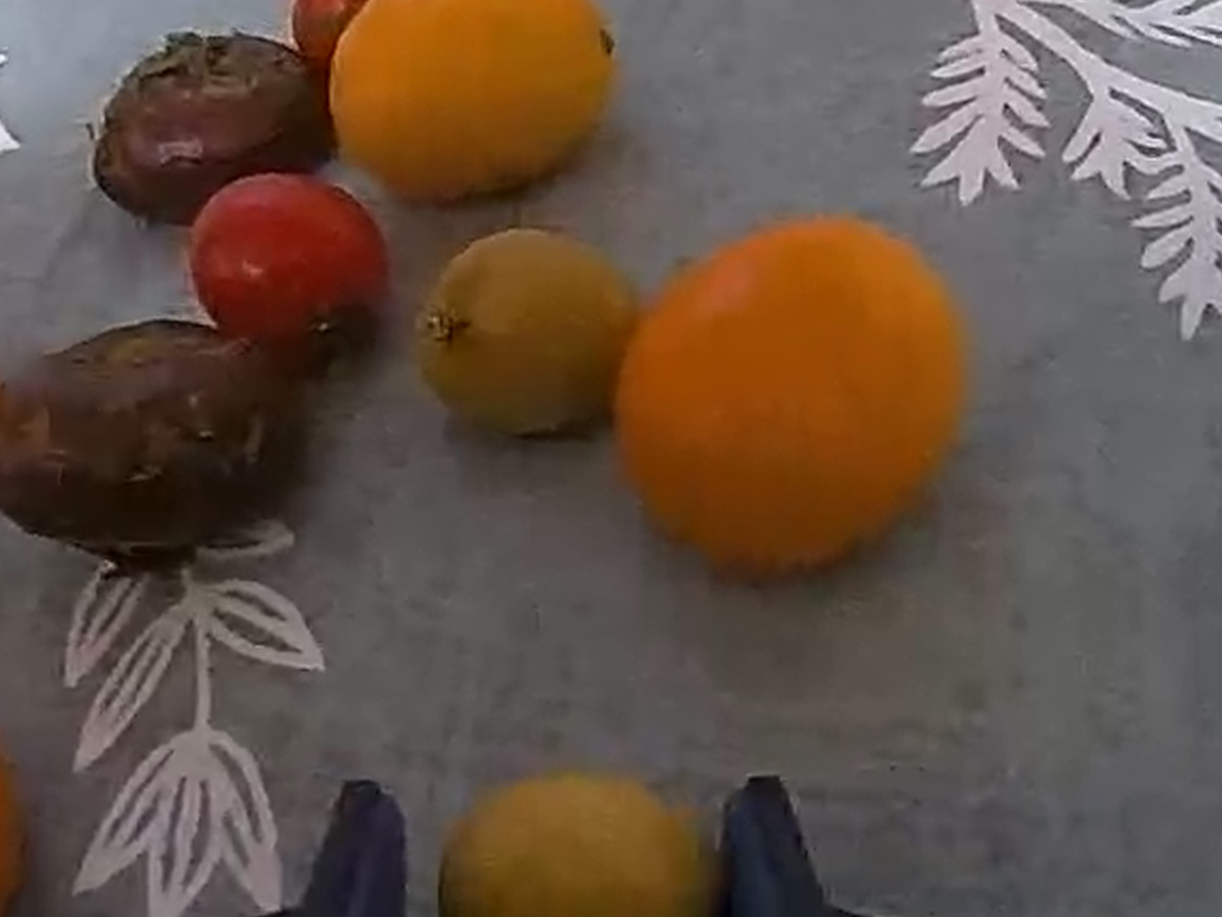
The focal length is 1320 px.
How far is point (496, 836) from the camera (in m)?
0.12
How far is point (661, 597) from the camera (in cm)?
15.3
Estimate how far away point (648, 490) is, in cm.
14.7
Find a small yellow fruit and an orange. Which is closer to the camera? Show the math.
Small yellow fruit: pixel (580, 890), depth ≈ 11.2 cm
Orange: pixel (793, 379), depth ≈ 13.6 cm
Comparison: 11.2 < 13.6
Answer: small yellow fruit
